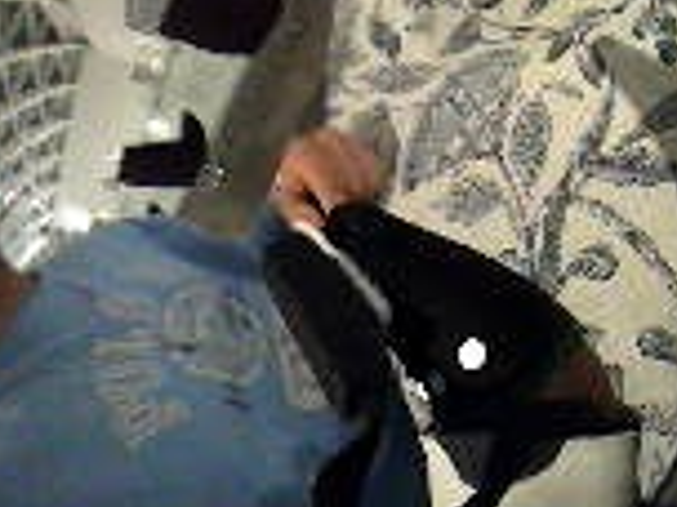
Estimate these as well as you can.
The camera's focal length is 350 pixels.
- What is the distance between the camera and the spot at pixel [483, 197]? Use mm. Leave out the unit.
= 214
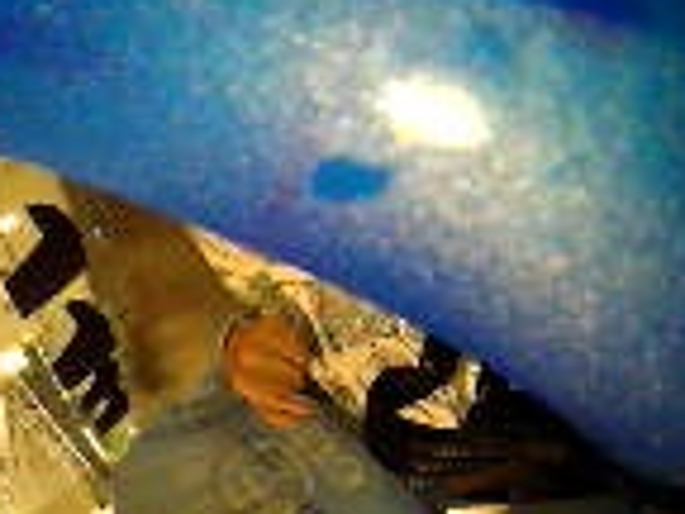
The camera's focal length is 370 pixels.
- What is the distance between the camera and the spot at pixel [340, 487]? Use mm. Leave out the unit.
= 412
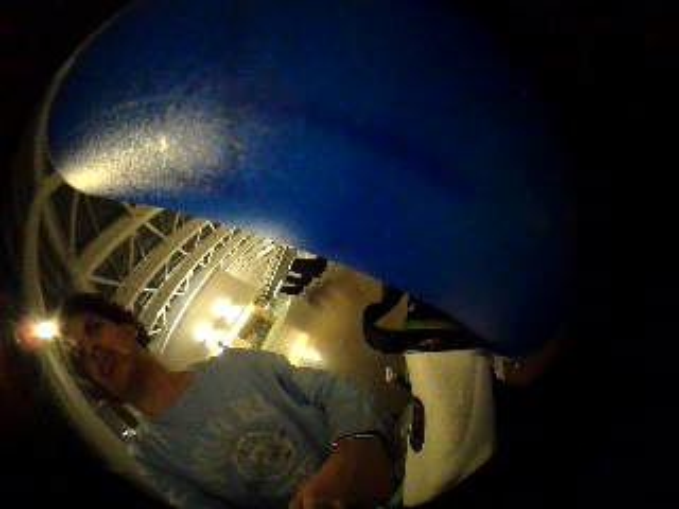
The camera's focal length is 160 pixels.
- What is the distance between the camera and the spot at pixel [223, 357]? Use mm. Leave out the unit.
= 301
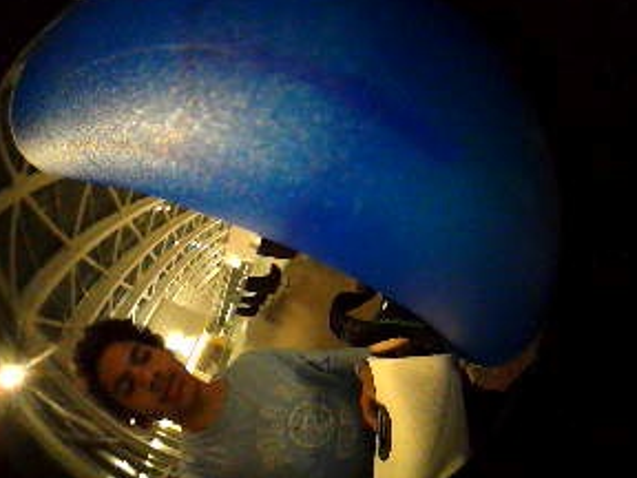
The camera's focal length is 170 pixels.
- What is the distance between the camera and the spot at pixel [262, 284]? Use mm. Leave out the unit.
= 4025
